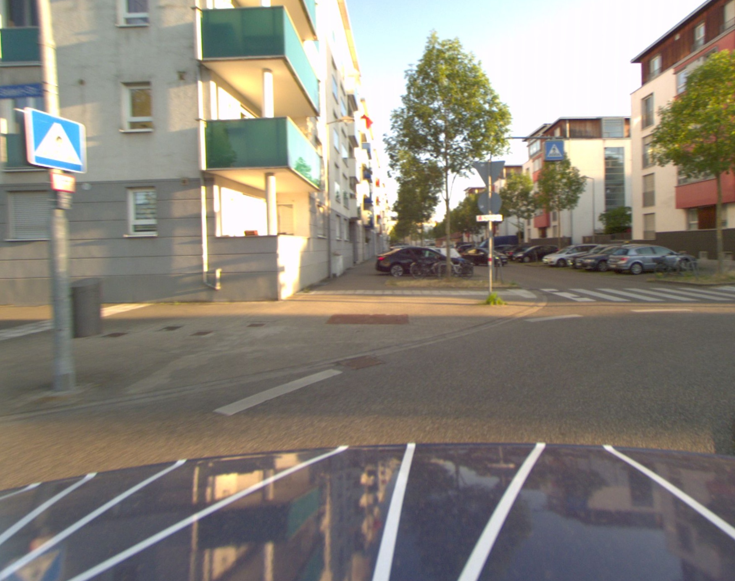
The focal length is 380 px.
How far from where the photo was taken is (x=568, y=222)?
38.5 metres

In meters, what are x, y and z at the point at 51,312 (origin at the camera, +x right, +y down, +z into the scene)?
(-8.13, 0.48, 11.17)

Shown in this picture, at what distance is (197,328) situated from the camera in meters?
8.60

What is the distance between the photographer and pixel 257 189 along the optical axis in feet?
41.1

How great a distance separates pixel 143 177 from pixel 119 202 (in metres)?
0.95

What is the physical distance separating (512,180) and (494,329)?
3313 centimetres

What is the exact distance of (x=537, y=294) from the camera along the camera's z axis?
41.6 ft

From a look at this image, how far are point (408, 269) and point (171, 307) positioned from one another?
8.65 metres

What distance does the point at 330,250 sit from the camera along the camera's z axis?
1767 centimetres

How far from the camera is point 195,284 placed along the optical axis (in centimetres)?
1092

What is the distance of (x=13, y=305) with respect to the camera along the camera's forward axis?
1175cm

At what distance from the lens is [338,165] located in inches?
831

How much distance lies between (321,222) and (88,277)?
8.35m

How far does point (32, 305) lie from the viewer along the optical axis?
1167cm

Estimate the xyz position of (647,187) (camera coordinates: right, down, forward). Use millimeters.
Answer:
(20068, -7285, 24565)

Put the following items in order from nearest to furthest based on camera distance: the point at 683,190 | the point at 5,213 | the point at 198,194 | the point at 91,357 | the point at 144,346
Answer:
the point at 91,357 < the point at 144,346 < the point at 198,194 < the point at 5,213 < the point at 683,190

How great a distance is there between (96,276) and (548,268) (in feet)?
79.5

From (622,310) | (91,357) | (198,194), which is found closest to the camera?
(91,357)

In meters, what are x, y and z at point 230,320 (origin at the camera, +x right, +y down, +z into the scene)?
(-3.01, 0.63, 9.13)

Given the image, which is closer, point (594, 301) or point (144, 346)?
point (144, 346)

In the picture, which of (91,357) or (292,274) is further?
(292,274)

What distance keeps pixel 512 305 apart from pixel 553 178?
21084 mm

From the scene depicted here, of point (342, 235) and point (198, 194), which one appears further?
point (342, 235)
